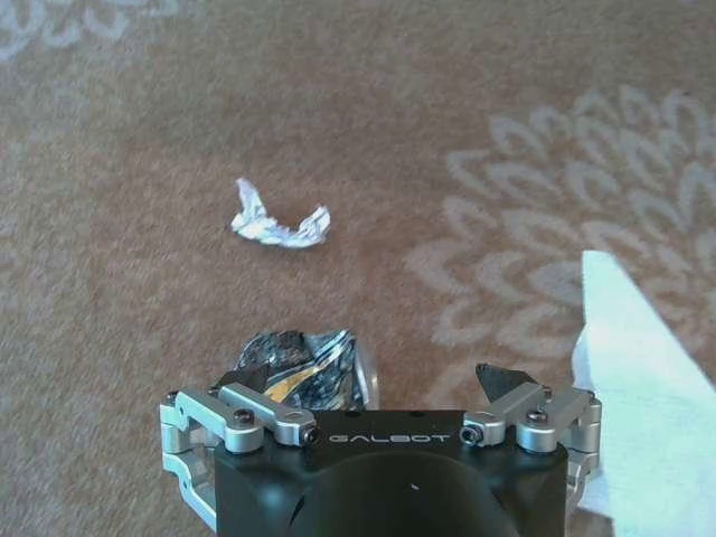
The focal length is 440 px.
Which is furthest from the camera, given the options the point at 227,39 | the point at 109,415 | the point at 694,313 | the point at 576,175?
the point at 227,39

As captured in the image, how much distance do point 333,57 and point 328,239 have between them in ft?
0.639

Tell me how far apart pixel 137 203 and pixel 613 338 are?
347mm

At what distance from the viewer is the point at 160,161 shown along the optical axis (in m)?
0.345

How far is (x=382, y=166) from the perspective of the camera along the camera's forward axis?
1.160ft

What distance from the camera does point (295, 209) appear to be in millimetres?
332

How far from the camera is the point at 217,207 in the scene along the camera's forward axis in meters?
0.329

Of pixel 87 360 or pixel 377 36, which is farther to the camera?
pixel 377 36

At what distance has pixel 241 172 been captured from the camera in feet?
1.128

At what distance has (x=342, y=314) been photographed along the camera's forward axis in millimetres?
297

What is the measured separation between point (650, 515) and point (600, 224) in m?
0.203

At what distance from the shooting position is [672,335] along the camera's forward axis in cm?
30.1

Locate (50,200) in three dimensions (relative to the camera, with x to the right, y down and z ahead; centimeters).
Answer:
(-22.5, -5.4, 32.4)

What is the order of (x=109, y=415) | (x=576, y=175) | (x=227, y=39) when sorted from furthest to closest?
(x=227, y=39) > (x=576, y=175) > (x=109, y=415)

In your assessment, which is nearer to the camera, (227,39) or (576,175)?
(576,175)

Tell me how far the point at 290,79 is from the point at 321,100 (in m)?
0.037

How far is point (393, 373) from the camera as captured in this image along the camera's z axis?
281 millimetres

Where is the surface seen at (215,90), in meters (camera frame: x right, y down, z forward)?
(-0.119, -0.159, 0.380)

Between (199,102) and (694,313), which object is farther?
(199,102)

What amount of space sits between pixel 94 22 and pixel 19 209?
0.209 metres

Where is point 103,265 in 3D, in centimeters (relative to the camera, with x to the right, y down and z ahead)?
(-17.4, -0.5, 30.4)

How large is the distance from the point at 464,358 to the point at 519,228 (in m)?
0.115

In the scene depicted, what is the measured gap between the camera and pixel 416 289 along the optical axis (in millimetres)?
308
